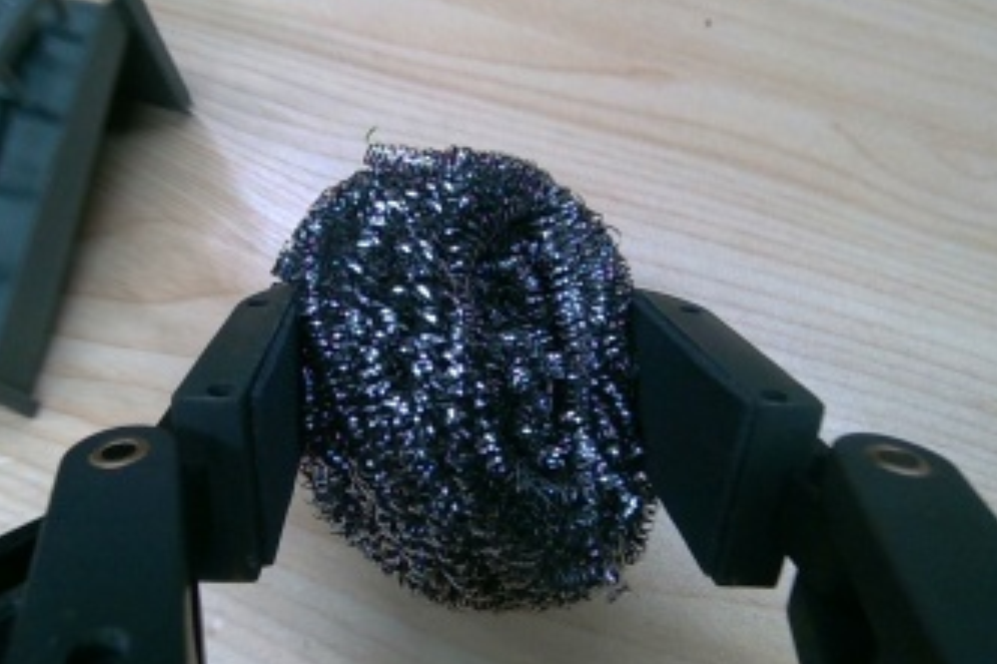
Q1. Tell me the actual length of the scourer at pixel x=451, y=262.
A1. 7.3 centimeters

